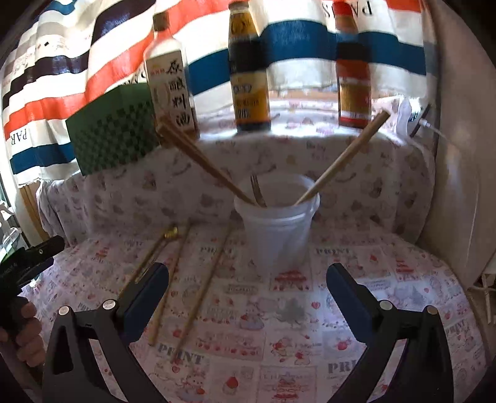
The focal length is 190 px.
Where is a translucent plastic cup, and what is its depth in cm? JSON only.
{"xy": [278, 230], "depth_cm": 19.0}
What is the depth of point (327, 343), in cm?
14.4
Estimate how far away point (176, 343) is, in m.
0.158
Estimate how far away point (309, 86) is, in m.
0.208
